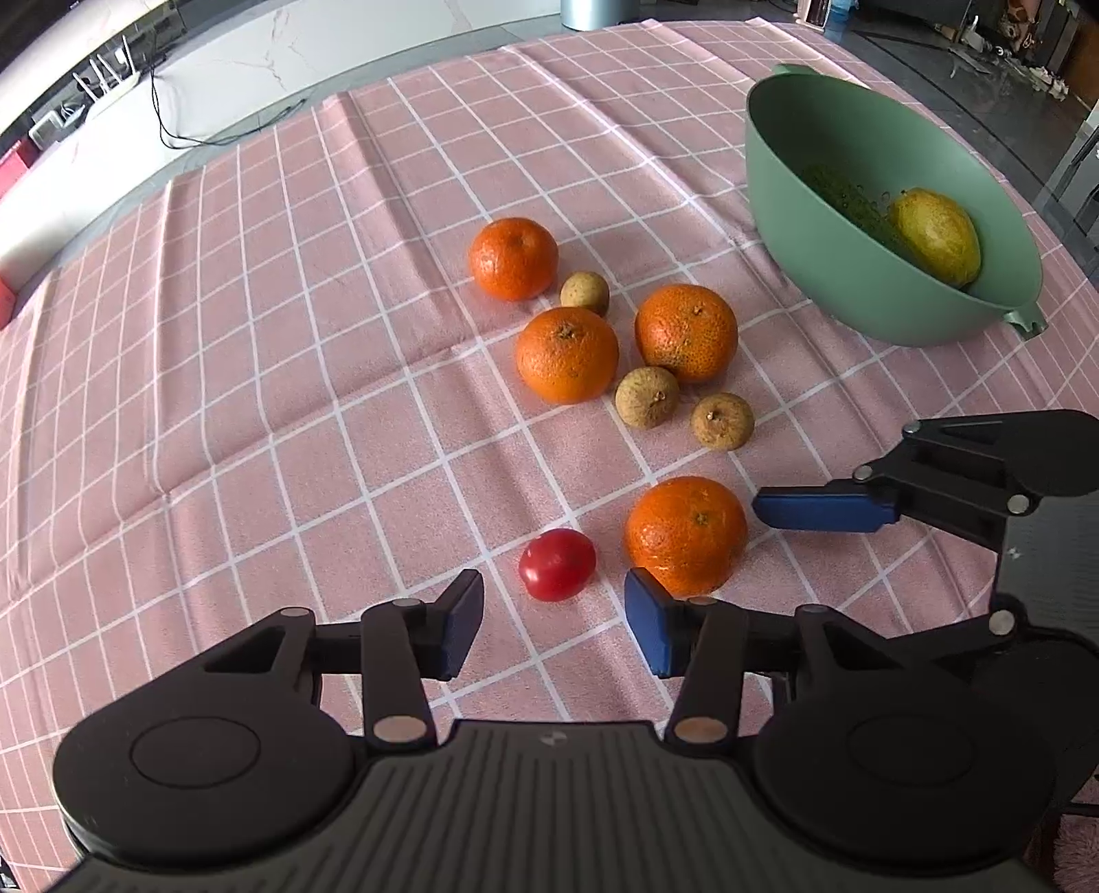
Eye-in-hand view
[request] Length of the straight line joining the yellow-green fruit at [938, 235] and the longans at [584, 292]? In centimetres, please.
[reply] Just about 21.4 centimetres.
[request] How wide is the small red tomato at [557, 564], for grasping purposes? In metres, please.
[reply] Probably around 0.030 metres.
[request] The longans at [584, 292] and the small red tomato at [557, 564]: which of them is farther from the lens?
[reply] The longans.
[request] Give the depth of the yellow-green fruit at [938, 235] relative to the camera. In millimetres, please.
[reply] Roughly 210 millimetres from the viewpoint.
